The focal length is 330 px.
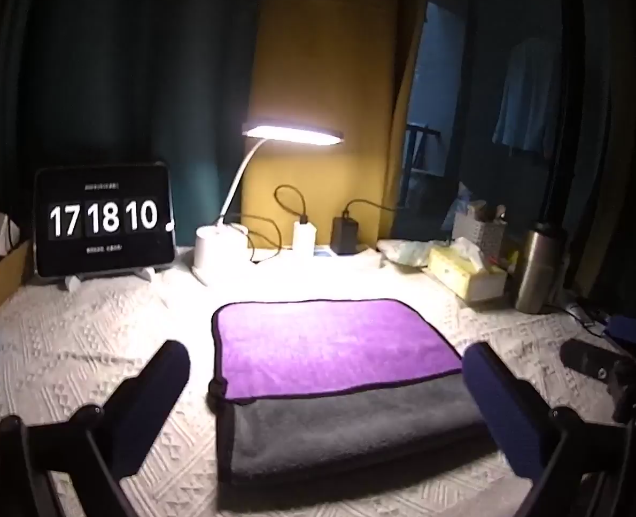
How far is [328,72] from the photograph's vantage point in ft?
1.668

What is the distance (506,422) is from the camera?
0.076 meters

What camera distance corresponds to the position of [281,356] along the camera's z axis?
367mm

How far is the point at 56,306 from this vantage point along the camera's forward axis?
0.354 meters

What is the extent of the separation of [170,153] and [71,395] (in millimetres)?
432

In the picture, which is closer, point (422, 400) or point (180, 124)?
point (422, 400)

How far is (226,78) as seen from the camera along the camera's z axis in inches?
19.68

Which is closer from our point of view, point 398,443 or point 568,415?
point 568,415

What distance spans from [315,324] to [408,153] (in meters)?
2.314

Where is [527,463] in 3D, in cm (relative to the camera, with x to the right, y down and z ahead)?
(5.5, 5.5, 6.1)

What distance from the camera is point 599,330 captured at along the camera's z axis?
0.454 m

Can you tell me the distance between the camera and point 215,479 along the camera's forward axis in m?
0.208

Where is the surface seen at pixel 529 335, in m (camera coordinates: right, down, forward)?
(0.347, 0.128, 0.447)

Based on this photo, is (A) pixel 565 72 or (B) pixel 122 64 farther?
(A) pixel 565 72

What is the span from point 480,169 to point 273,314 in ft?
7.048

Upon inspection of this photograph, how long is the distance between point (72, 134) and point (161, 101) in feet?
0.576

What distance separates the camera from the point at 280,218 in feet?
2.074

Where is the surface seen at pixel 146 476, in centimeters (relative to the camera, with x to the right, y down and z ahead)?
(-13.7, 17.4, 19.2)

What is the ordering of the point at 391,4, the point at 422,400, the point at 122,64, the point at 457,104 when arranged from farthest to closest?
1. the point at 457,104
2. the point at 391,4
3. the point at 122,64
4. the point at 422,400

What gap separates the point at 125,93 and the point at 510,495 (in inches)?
29.73

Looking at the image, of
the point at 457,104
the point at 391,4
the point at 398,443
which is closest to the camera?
the point at 398,443

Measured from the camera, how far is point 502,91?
172.8 centimetres

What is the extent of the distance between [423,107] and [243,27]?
2362 millimetres
